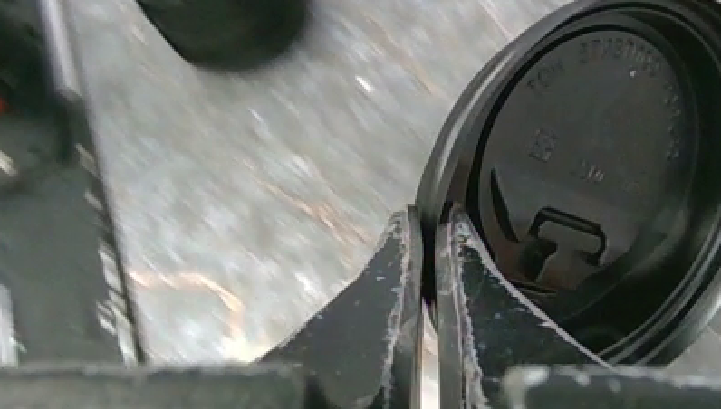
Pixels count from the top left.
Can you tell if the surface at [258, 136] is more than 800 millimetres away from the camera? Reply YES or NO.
NO.
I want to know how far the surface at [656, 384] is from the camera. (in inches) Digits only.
1.3
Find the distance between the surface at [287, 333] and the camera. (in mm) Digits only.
399
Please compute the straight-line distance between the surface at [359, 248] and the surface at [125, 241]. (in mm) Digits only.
136
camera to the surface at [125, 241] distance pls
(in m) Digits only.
0.451
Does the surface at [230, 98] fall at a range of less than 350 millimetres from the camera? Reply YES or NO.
NO.
